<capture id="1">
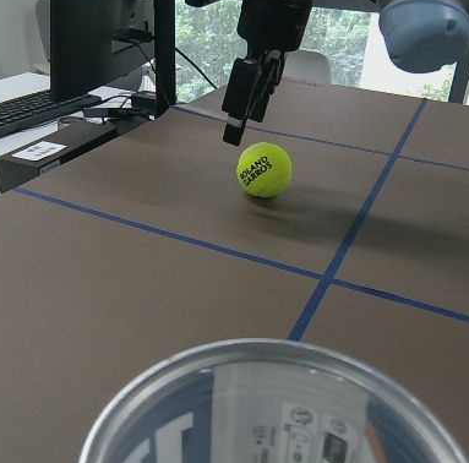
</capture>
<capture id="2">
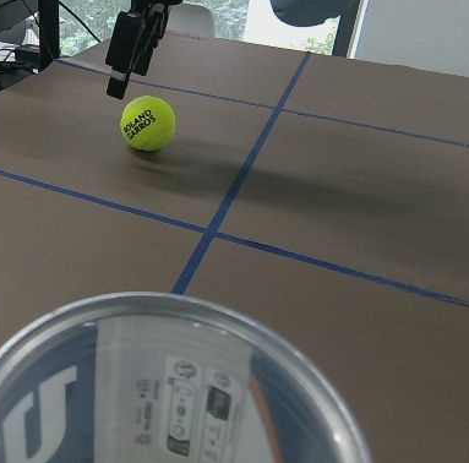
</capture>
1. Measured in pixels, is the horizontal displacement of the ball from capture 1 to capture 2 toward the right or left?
left
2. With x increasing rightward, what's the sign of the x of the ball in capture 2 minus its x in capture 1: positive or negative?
negative
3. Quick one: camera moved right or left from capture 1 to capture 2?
right
